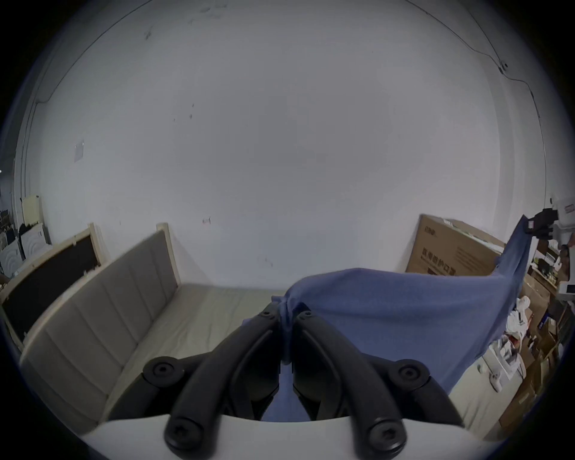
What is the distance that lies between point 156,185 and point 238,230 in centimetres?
53.8

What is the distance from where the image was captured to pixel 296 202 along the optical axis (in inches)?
31.88

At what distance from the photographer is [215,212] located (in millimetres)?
806

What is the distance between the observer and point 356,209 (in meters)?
0.833

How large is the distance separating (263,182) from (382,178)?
614 mm

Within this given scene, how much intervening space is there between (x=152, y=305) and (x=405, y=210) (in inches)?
57.26

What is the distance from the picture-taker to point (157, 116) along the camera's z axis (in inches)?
23.73

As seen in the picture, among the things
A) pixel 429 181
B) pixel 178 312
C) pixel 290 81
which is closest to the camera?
pixel 290 81

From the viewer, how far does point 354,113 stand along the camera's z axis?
0.667 metres

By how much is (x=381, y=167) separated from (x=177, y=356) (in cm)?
127.5

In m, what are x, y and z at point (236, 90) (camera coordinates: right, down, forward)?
(-0.245, -0.670, 0.609)

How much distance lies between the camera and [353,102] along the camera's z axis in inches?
25.47

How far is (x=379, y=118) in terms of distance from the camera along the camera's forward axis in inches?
26.45

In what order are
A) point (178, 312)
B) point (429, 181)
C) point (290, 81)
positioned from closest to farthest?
point (290, 81) < point (178, 312) < point (429, 181)

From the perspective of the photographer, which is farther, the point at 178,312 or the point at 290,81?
the point at 178,312

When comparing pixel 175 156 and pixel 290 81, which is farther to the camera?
pixel 175 156

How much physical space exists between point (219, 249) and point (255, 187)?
38.5 cm

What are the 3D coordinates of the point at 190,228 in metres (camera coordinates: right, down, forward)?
(-0.526, -0.010, 0.825)

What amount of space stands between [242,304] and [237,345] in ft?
2.753

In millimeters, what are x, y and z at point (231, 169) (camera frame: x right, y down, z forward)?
(-267, -291, 741)

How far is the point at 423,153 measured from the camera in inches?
28.72

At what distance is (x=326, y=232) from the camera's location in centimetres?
86.7

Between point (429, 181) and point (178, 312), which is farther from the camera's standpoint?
point (429, 181)
